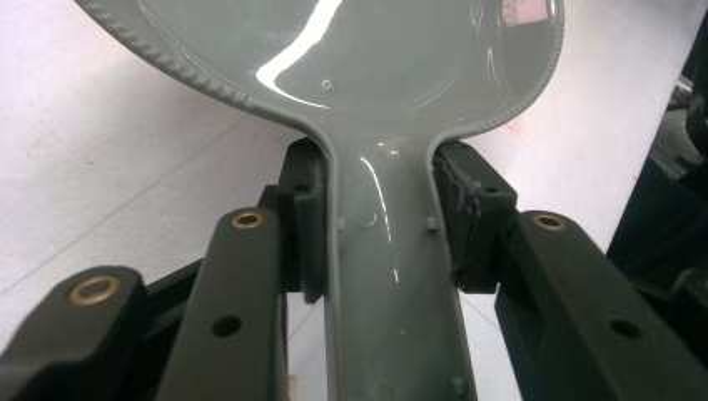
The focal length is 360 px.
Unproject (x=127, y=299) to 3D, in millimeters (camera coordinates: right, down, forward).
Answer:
(-36, 16, 57)

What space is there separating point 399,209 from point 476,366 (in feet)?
0.345

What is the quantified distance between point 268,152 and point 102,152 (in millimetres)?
74

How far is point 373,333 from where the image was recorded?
81 mm

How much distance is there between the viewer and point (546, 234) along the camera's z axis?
0.245ft

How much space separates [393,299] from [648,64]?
1.121 ft

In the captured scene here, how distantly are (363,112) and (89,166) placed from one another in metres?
0.126

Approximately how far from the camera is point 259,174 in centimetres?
17.9

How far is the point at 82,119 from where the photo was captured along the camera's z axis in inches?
6.63

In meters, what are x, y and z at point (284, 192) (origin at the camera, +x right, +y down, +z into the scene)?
(-0.015, -0.002, 0.081)

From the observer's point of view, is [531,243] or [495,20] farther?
[495,20]

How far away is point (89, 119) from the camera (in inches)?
6.66

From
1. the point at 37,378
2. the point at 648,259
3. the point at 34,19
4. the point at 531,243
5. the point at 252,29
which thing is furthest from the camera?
the point at 648,259

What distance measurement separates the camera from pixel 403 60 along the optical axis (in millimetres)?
143

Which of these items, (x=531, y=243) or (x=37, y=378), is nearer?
(x=37, y=378)

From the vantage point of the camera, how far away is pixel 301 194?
0.081m

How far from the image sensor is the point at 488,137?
220 mm

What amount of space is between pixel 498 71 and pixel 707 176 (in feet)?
1.579

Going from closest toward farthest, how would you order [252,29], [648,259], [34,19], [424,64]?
1. [252,29]
2. [424,64]
3. [34,19]
4. [648,259]

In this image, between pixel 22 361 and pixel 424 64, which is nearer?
pixel 22 361

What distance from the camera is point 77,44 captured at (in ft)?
0.606

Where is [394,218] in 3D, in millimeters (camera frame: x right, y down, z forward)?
(11, 5, 94)

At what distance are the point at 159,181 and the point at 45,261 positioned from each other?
52mm
